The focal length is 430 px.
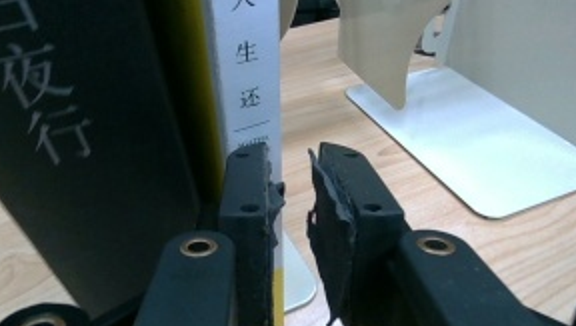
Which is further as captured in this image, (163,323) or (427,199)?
(427,199)

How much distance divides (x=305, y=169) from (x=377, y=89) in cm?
6.6

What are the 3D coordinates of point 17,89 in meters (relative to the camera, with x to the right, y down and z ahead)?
(-0.043, -0.012, 0.067)

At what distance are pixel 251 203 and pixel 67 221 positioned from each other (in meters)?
0.039

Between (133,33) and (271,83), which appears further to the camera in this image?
(271,83)

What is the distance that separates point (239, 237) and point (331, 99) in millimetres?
225

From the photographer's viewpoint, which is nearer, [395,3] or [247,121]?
[247,121]

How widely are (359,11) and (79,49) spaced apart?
0.211 metres

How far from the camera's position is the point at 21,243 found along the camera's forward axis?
7.61 inches

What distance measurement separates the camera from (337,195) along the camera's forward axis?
0.300ft

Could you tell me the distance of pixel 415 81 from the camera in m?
0.307

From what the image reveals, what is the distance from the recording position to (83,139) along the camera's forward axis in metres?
0.076

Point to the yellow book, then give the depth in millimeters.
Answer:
(245,73), 98 millimeters

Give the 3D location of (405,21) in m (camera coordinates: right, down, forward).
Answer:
(0.056, -0.068, 0.218)

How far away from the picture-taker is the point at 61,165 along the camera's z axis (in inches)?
3.03

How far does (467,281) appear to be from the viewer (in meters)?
0.067

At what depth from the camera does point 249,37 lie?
0.306ft

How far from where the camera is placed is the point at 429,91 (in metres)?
0.295
